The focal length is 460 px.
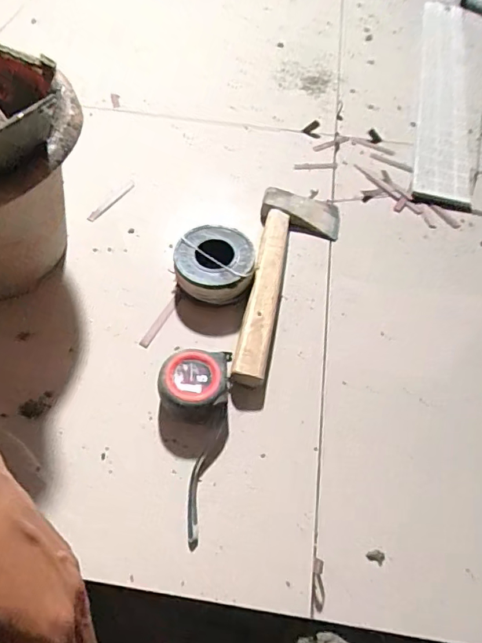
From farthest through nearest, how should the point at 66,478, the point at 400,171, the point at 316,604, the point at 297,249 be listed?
the point at 400,171 > the point at 297,249 > the point at 66,478 > the point at 316,604

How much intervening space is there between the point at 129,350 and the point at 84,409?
0.235ft

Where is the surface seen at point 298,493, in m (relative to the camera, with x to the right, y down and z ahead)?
(0.049, 0.147, 0.397)

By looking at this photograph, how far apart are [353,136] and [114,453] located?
0.51 m

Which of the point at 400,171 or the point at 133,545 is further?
the point at 400,171

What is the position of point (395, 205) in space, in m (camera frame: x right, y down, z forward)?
(0.190, -0.142, 0.570)

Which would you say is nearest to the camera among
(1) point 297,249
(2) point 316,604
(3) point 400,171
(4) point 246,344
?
(2) point 316,604

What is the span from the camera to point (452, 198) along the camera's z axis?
0.57m

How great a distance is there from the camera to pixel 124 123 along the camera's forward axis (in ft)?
2.22

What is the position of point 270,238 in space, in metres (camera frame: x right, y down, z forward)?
(0.033, -0.092, 0.515)

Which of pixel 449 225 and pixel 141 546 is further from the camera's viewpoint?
pixel 449 225

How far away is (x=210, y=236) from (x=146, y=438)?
0.703 feet

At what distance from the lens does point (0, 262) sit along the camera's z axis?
462 mm

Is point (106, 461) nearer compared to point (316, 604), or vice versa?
point (316, 604)

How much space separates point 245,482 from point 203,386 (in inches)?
3.56

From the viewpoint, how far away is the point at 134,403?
0.43 m

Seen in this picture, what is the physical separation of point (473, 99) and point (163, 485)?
675mm

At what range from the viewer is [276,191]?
0.55 meters

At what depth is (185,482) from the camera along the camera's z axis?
39.4cm

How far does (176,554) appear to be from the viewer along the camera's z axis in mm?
364

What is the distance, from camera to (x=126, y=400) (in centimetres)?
43.3

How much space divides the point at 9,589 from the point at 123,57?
3.724 feet

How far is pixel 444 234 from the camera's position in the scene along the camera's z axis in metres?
0.55
